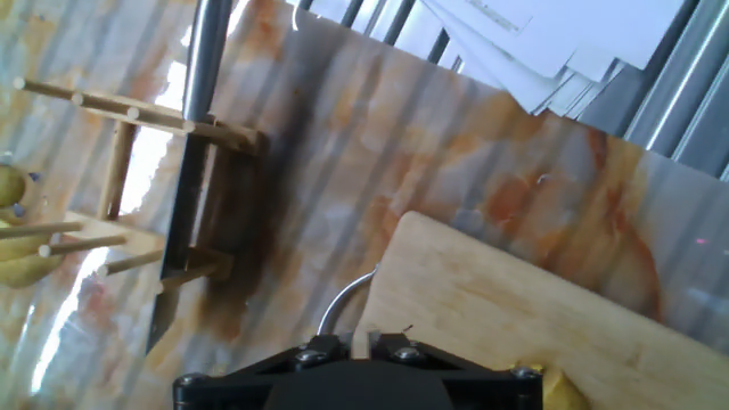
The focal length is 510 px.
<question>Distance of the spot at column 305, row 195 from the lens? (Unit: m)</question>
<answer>Roughly 0.444m.</answer>
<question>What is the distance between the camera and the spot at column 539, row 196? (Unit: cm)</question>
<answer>Roughly 41.6cm.</answer>
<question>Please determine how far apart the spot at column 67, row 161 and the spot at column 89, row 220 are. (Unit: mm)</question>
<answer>Roughly 64mm.</answer>
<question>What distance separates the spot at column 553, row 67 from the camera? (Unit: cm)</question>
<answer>Roughly 40.3cm.</answer>
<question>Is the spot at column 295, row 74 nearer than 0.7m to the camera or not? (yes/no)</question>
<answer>Yes.</answer>
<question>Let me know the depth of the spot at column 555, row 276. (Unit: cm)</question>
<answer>Roughly 40.1cm.</answer>
